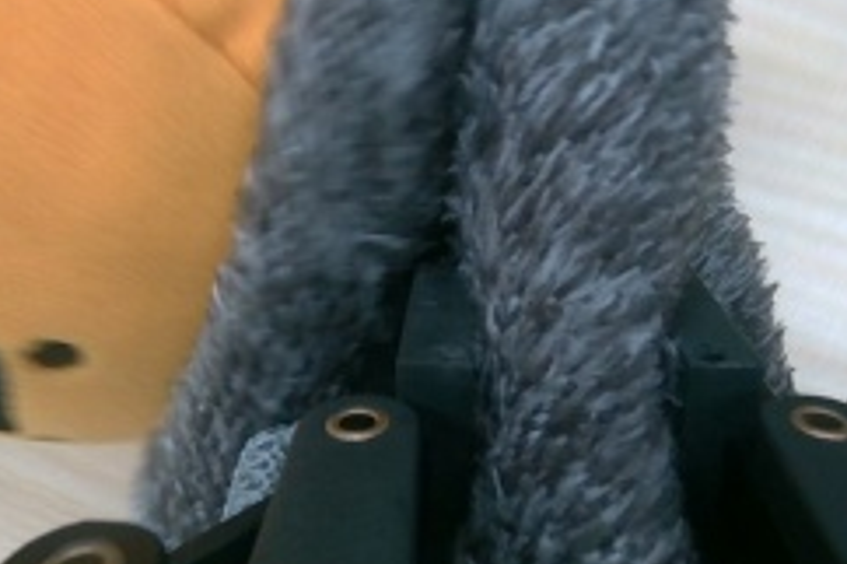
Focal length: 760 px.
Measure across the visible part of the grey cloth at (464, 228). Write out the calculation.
Real size: about 6.8 cm
Opposite edges: (251, 178), (772, 302)
Size in the image = sqrt((772 - 251)^2 + (302 - 178)^2) = 536 px
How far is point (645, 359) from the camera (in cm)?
7.4
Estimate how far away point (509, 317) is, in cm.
7.6
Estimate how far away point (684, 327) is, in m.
0.080
